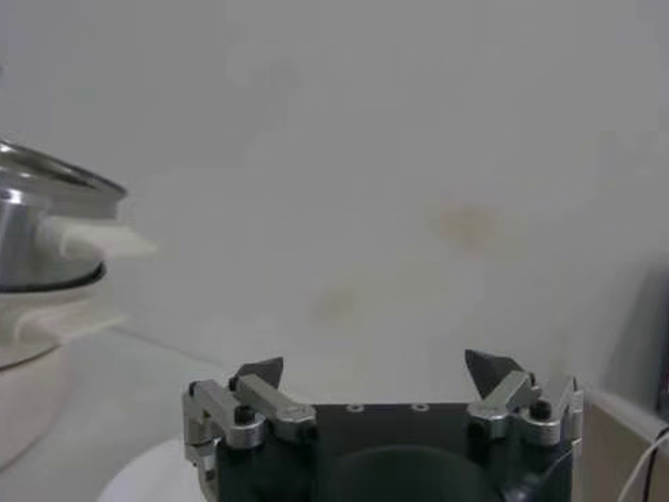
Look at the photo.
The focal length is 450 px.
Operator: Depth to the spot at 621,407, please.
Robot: 58.5 centimetres
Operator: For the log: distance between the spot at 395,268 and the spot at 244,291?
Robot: 22.6 centimetres
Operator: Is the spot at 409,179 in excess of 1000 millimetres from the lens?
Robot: no
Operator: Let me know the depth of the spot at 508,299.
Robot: 68.4 centimetres
